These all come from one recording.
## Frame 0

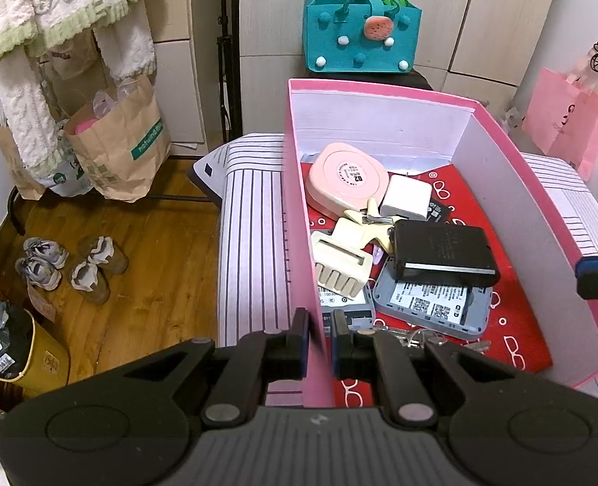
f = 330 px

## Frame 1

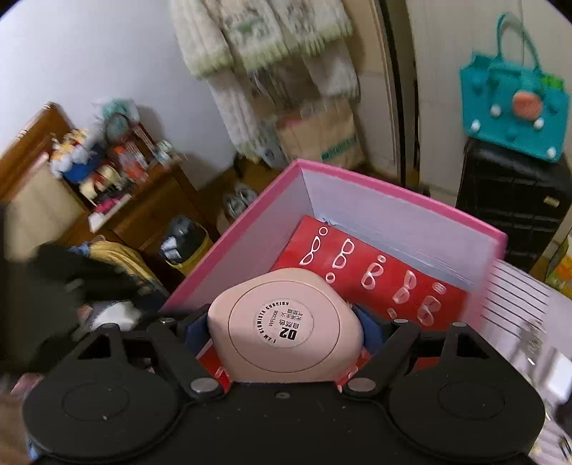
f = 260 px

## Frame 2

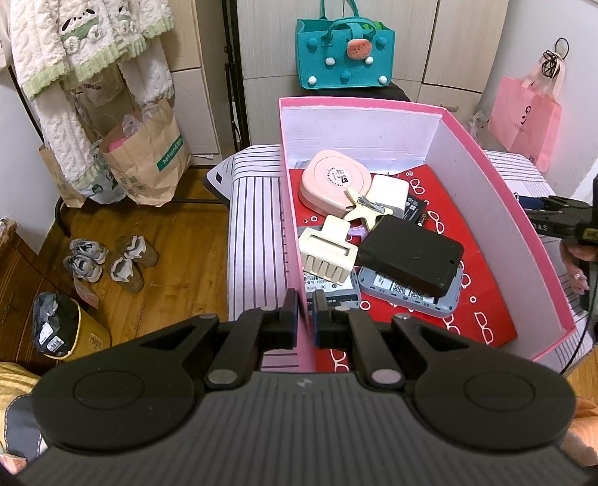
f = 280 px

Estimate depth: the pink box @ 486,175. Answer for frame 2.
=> 0.237 m
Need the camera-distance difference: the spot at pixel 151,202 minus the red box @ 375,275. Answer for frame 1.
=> 0.734 m
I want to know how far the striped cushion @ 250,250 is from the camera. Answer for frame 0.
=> 0.285 m
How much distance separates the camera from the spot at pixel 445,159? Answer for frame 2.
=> 0.307 m
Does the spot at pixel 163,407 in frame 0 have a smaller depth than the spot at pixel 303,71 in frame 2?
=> yes
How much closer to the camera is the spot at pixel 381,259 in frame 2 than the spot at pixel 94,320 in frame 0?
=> 0.662 m
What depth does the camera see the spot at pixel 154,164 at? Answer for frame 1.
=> 0.993 m
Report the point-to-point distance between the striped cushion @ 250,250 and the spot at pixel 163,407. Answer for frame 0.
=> 0.229 m
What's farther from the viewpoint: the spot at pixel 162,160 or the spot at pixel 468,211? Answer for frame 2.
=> the spot at pixel 162,160
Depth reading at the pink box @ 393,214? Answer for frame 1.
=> 0.220 m
